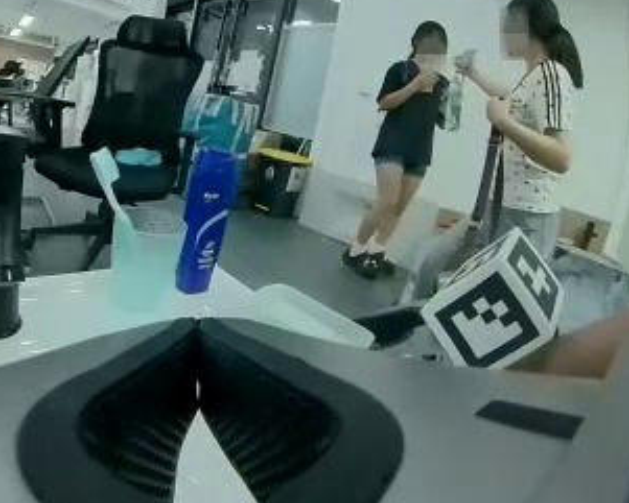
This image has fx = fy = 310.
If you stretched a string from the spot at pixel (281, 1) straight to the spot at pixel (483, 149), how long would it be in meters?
2.64
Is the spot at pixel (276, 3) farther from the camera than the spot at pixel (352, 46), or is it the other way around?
spot at pixel (276, 3)
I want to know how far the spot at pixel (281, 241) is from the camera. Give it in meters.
2.20
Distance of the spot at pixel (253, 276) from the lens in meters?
1.60
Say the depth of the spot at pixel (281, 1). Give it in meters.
2.89
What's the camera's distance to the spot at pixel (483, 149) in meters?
2.19
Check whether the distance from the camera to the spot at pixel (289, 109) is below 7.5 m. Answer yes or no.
Yes.
